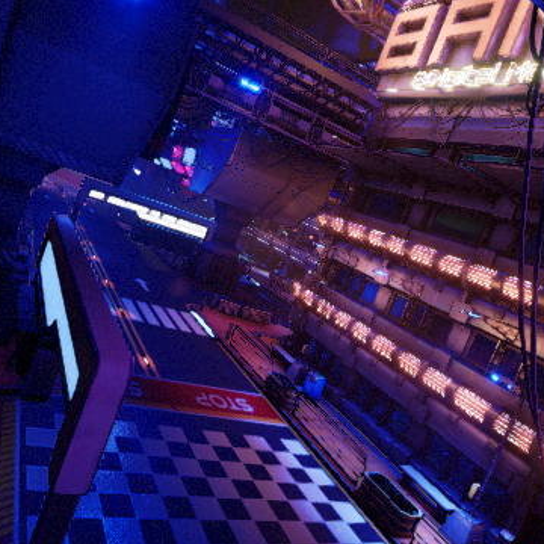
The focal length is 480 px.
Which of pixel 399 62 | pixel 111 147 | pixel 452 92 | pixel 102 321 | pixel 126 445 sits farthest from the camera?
pixel 399 62

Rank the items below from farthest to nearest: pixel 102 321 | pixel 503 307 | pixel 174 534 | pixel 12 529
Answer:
pixel 503 307 → pixel 174 534 → pixel 12 529 → pixel 102 321

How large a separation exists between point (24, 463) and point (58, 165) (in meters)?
10.8

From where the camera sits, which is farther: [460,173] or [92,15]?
[460,173]

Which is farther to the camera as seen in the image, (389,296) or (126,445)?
(389,296)

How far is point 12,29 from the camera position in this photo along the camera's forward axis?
1282cm

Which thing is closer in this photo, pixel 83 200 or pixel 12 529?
pixel 12 529

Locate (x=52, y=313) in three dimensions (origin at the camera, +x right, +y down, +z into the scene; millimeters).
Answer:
(-2531, 463, 5434)

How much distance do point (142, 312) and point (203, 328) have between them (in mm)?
4023

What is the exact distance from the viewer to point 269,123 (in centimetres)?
3558

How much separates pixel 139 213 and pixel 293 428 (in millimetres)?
11616

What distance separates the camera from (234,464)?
56.7 feet

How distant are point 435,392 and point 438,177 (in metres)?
9.54

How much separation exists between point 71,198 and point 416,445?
5684 centimetres

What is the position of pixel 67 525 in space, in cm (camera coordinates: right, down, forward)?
(-148, 180, 351)

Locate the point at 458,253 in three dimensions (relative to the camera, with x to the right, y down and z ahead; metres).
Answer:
(8.27, -0.93, 22.17)

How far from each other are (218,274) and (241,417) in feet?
78.3

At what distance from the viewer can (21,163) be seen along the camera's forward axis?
17046mm

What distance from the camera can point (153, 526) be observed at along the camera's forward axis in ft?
42.2

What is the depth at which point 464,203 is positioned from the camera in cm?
2252

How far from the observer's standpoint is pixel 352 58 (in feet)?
232

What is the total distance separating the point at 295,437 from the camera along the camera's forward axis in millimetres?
21289

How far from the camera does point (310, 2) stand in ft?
248
